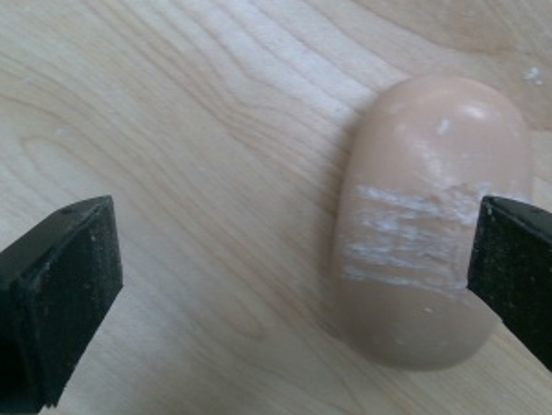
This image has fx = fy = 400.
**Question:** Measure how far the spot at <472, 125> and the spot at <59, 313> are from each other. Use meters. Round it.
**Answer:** 0.11 m

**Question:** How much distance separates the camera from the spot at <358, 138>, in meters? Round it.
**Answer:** 0.12 m

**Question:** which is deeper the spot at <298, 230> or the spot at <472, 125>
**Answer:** The spot at <298, 230>

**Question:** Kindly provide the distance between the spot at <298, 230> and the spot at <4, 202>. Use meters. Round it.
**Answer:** 0.10 m

